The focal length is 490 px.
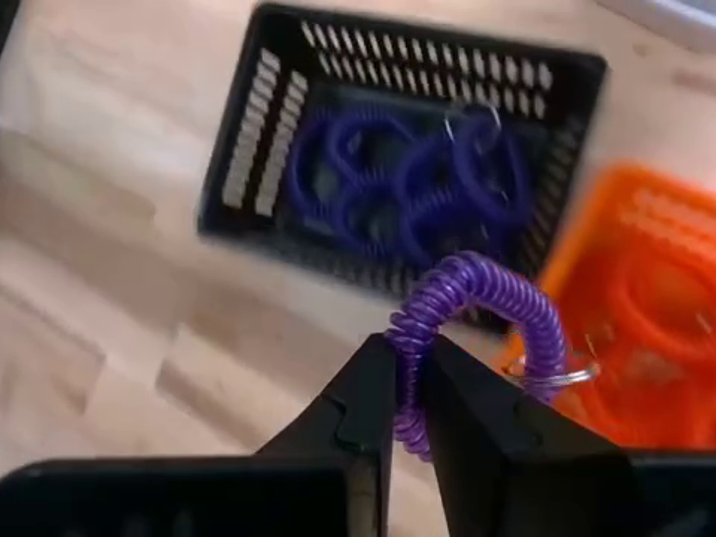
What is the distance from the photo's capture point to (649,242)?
0.203m

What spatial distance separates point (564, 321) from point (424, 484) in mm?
109

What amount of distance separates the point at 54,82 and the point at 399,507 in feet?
1.154

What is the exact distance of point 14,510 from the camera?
3.6 centimetres

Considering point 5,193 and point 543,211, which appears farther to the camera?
point 5,193

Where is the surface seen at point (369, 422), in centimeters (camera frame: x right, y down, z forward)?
(0.2, 2.1, 6.6)

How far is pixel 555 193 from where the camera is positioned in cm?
18.8

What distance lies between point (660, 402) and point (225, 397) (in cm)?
22.0

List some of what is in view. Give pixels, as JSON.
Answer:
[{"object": "small metal ring", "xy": [560, 379]}, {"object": "purple spring keychain", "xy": [481, 303]}]

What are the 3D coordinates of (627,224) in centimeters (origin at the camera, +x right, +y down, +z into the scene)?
(11.5, -1.9, 20.5)

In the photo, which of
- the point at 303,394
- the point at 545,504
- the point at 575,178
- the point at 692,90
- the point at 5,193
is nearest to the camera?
the point at 545,504

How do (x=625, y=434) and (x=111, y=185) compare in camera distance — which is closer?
(x=625, y=434)

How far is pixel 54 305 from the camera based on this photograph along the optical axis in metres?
0.328

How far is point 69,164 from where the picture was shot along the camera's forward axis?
1.072ft

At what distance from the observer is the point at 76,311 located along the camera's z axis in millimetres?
321

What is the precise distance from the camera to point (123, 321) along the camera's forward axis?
309 millimetres

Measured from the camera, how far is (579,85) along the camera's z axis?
185 mm

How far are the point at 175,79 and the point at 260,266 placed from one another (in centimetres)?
13.1
